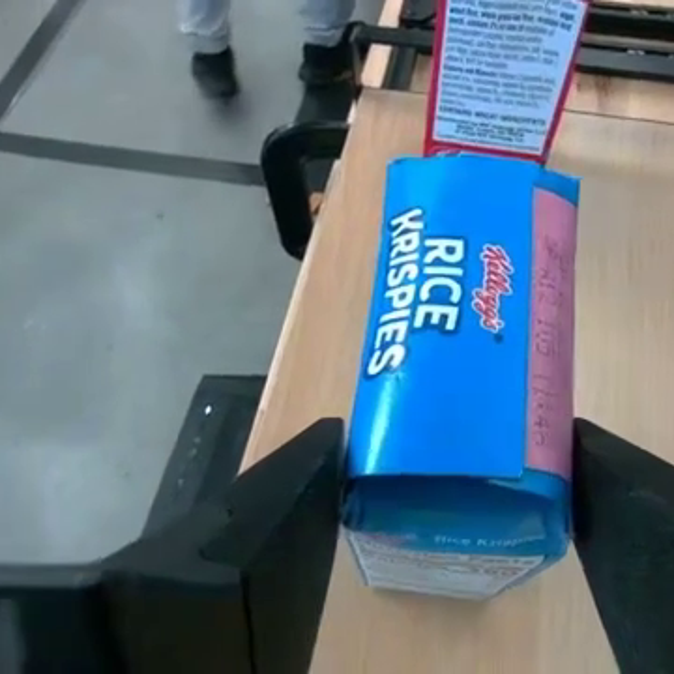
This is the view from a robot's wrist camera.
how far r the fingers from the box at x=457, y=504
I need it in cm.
2 cm away.
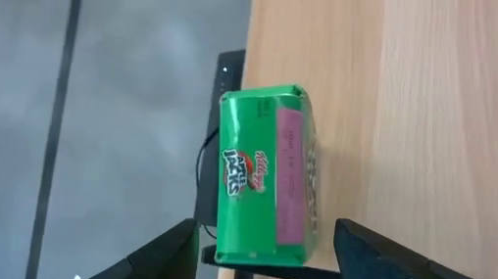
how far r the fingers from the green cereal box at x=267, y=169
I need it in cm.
3 cm away.
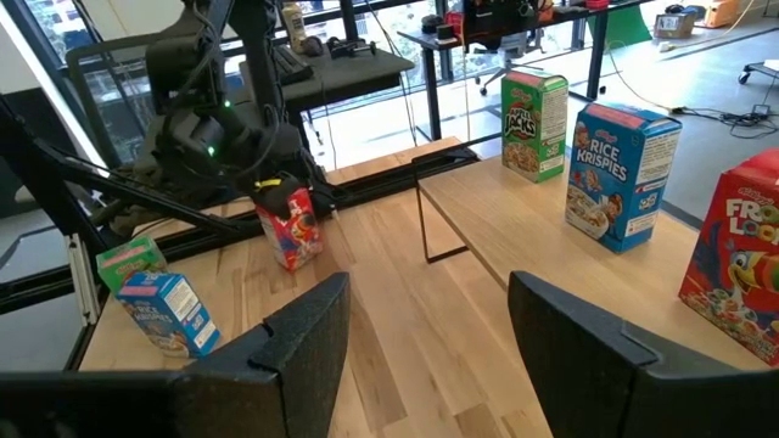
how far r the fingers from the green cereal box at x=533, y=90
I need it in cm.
39 cm away.
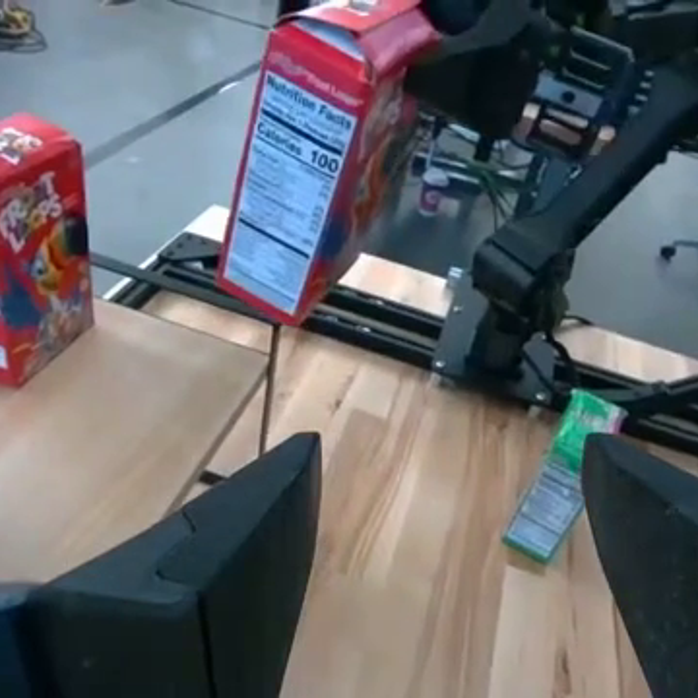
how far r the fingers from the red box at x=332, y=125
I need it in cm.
15 cm away.
